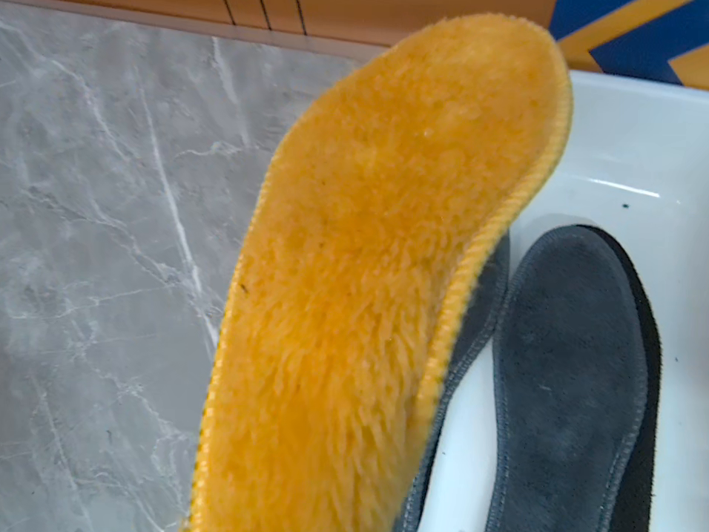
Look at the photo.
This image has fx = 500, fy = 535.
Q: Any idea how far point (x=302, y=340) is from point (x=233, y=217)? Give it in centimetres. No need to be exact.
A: 29
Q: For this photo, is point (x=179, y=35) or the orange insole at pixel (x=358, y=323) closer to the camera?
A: orange insole at pixel (x=358, y=323)
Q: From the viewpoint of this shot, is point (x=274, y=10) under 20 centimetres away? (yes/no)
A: no
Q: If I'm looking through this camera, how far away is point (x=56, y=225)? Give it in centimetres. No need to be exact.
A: 39
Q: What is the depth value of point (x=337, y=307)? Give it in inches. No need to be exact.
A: 4
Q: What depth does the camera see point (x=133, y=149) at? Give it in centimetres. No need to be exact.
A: 41
